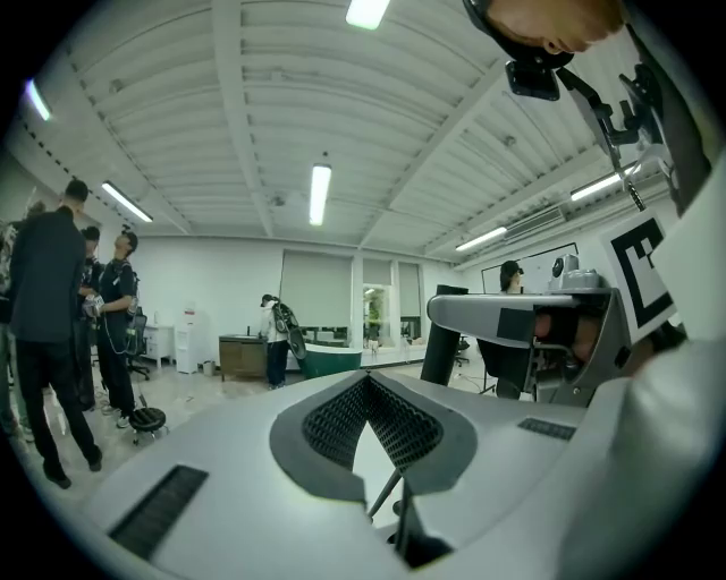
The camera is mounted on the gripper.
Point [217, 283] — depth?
Looks like 2822 millimetres.

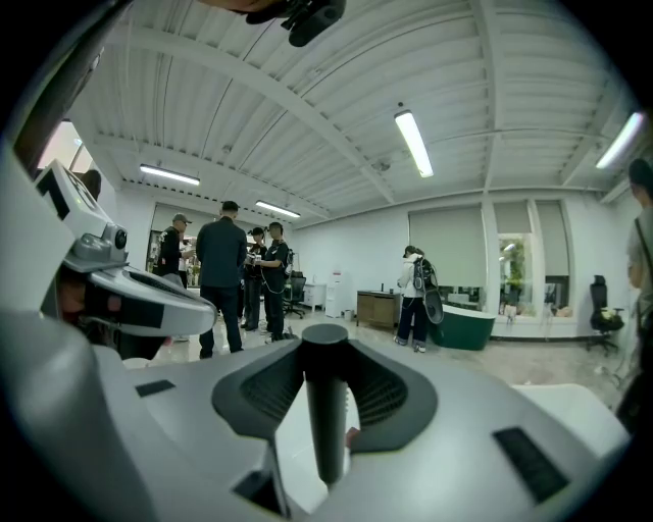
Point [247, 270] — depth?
Looks like 2378 millimetres.

